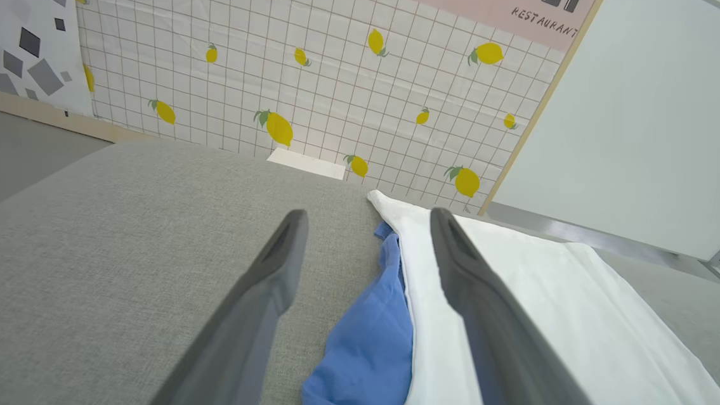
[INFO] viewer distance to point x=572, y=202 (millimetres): 1143
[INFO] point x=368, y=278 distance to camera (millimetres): 277
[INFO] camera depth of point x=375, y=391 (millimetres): 181
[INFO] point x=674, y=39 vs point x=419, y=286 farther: point x=674, y=39
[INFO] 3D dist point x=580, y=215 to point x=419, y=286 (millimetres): 1181
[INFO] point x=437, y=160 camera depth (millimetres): 903
